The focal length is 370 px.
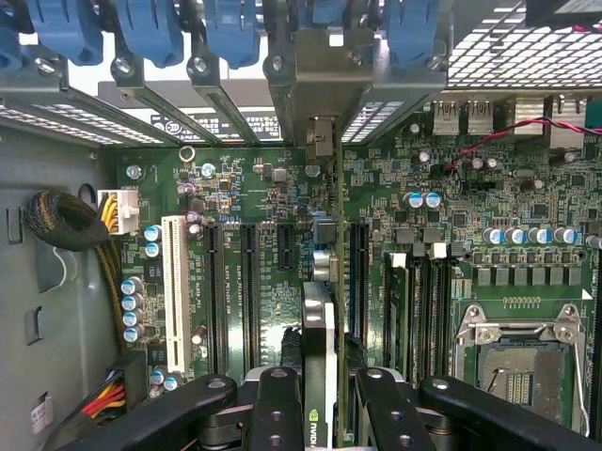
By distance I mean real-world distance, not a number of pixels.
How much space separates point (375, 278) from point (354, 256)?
0.018 m

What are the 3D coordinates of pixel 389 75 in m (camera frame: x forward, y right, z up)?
(0.098, 0.024, 0.041)

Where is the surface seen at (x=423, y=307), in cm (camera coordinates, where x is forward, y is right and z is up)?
(21.1, 7.1, -4.5)

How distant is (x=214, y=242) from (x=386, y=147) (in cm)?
10.9

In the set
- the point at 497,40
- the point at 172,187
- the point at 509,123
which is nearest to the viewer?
the point at 497,40

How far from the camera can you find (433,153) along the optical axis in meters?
0.205

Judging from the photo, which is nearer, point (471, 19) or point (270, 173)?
point (471, 19)

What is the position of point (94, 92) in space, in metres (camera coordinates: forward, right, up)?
(0.109, -0.061, 0.041)

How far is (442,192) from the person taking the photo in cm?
20.8

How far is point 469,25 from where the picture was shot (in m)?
0.106

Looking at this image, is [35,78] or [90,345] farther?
[90,345]

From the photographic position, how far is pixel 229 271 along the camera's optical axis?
212 mm

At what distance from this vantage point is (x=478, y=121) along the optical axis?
7.48 inches

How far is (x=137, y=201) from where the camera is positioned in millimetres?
207

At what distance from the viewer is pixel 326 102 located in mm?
116

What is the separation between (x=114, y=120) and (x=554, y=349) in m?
0.257

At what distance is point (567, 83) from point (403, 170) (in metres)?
0.082

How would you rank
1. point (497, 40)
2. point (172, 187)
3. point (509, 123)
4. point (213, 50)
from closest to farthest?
1. point (213, 50)
2. point (497, 40)
3. point (509, 123)
4. point (172, 187)

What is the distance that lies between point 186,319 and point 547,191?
217 millimetres

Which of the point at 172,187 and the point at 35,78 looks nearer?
the point at 35,78

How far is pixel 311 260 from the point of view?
211 mm

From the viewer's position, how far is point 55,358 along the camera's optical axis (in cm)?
16.7
